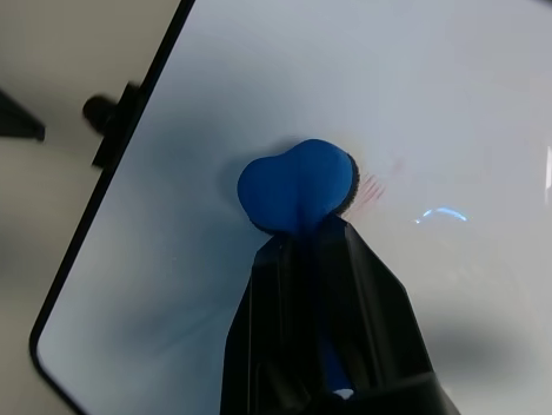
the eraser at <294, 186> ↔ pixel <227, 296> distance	6.7cm
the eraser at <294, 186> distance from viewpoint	13.3cm
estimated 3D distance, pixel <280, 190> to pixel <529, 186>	8.3cm
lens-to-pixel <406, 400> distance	6.4cm
